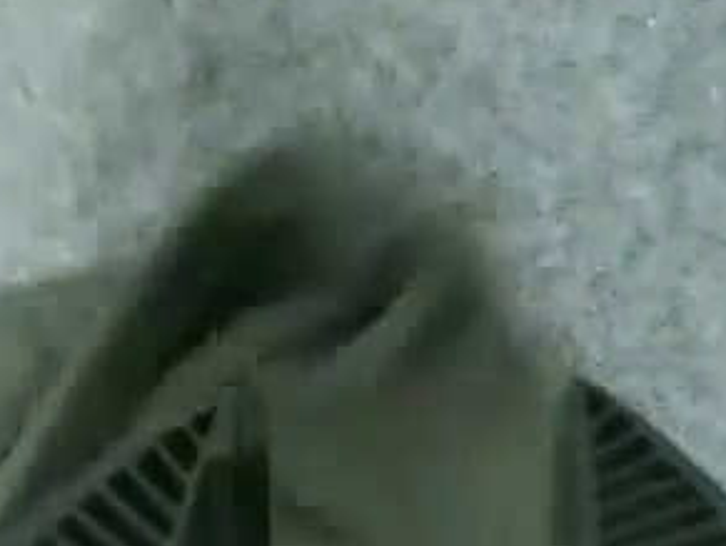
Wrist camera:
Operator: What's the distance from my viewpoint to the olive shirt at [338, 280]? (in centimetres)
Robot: The depth of the olive shirt at [338, 280] is 23.5 centimetres.
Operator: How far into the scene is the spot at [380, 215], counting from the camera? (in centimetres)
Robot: The distance between the lens and the spot at [380, 215] is 24.2 centimetres.
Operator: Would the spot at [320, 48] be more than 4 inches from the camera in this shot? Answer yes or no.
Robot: Yes.
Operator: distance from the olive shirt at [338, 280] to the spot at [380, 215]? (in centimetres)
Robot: A straight line from the olive shirt at [338, 280] to the spot at [380, 215] would be 1.8 centimetres long.
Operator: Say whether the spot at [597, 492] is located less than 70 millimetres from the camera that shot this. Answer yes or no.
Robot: No.
